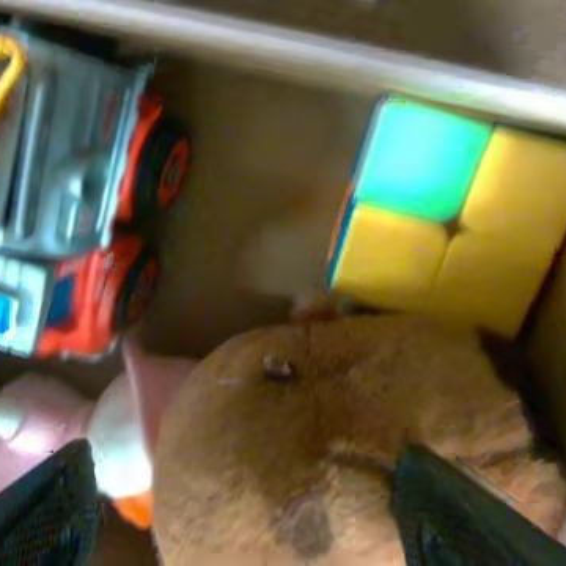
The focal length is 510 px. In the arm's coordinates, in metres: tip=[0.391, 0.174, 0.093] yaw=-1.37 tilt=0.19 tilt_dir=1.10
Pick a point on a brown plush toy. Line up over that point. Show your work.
Brown plush toy: pixel (305, 403)
Where the gripper would land: (253, 450)
Gap right in the image ≈ 0.010 m
Gap up in the image ≈ 0.006 m
Image right, in the arm's axes = (cos(yaw), sin(yaw)) = (cos(-1.37), sin(-1.37)) = (0.199, -0.980)
Image up, in the arm's axes = (-sin(yaw), cos(yaw)) = (0.980, 0.199)
Move = gap right · image right + gap up · image up = 0.010 · (0.199, -0.980) + 0.006 · (0.980, 0.199) = (0.008, -0.009) m
Goal = tip + move = (0.391, 0.174) + (0.008, -0.009) = (0.399, 0.165) m
Length of the move = √(0.008² + (-0.009)²) = 0.012 m
Lined up to begin with (within 0.02 m)? 0.012 < 0.02, so yes
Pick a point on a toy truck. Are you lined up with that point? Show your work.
Toy truck: pixel (51, 148)
Where the gripper would land: (253, 450)
Gap right in the image ≈ -0.052 m
Gap up in the image ≈ 0.055 m
Image right, in the arm's axes = (cos(yaw), sin(yaw)) = (cos(-1.37), sin(-1.37)) = (0.199, -0.980)
Image up, in the arm's axes = (-sin(yaw), cos(yaw)) = (0.980, 0.199)
Move = gap right · image right + gap up · image up = -0.052 · (0.199, -0.980) + 0.055 · (0.980, 0.199) = (0.044, 0.062) m
Goal = tip + move = (0.391, 0.174) + (0.044, 0.062) = (0.435, 0.236) m
Length of the move = √(0.044² + 0.062²) = 0.076 m
Lined up (within 0.02 m)? 0.076 ≥ 0.02, so no
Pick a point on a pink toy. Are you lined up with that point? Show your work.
Pink toy: pixel (36, 415)
Where the gripper would land: (253, 450)
Gap right in the image ≈ -0.084 m
Gap up in the image ≈ -0.037 m, after correcting for the viewing angle (in raw pixels, the point is above the landing spot)
Image right, in the arm's axes = (cos(yaw), sin(yaw)) = (cos(-1.37), sin(-1.37)) = (0.199, -0.980)
Image up, in the arm's axes = (-sin(yaw), cos(yaw)) = (0.980, 0.199)
Move = gap right · image right + gap up · image up = -0.084 · (0.199, -0.980) + (-0.037) · (0.980, 0.199) = (-0.053, 0.075) m
Goal = tip + move = (0.391, 0.174) + (-0.053, 0.075) = (0.338, 0.249) m
Length of the move = √((-0.053)² + 0.075²) = 0.092 m
Lined up (within 0.02 m)? 0.092 ≥ 0.02, so no
